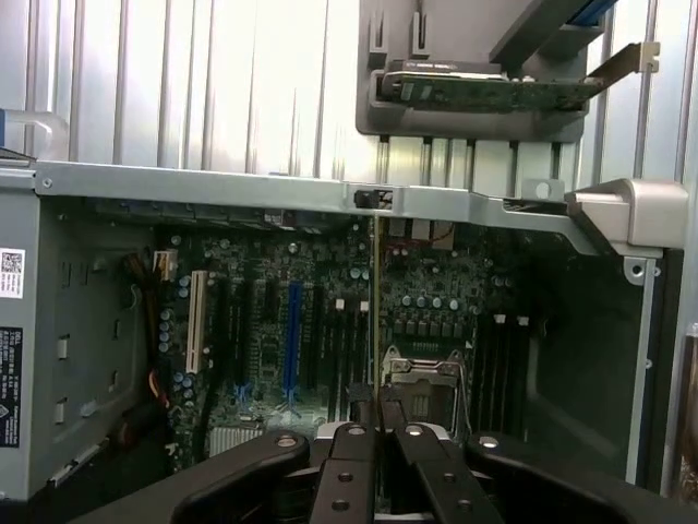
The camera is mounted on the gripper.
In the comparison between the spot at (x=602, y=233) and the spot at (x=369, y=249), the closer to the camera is the spot at (x=602, y=233).
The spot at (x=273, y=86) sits 383 millimeters from the camera.
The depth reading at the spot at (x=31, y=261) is 223 millimeters.
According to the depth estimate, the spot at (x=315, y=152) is 384 millimeters from the camera.
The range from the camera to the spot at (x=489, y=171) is 393 millimeters.
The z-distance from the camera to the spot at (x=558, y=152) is 396 millimeters.
